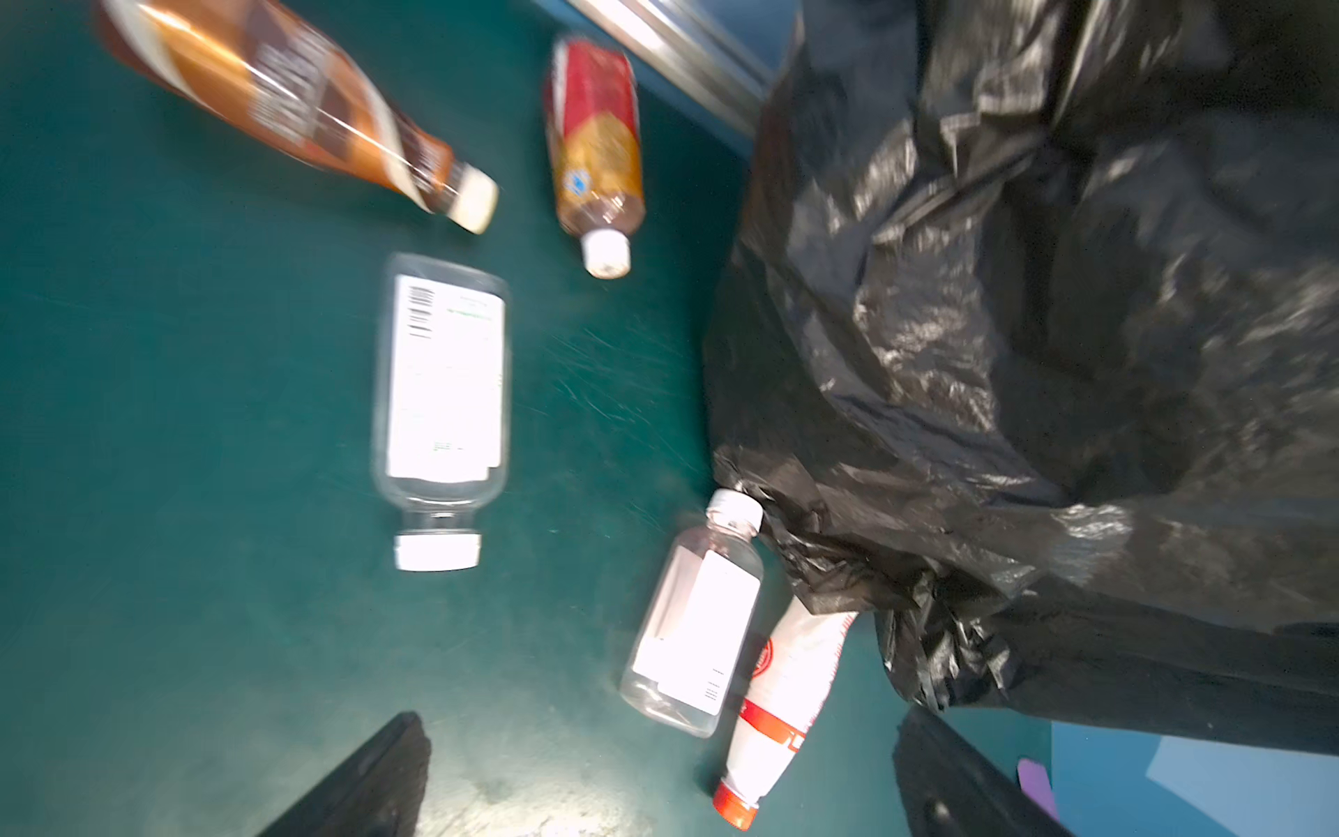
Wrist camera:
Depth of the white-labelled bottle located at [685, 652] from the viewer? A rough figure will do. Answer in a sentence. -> I'd say 308 mm.
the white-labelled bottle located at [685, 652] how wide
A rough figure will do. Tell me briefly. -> 68 mm or so.
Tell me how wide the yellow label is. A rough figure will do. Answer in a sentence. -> I'd estimate 54 mm.
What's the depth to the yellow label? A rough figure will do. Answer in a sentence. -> I'd say 298 mm.
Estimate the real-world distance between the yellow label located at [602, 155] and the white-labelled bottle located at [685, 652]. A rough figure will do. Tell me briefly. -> 305 mm
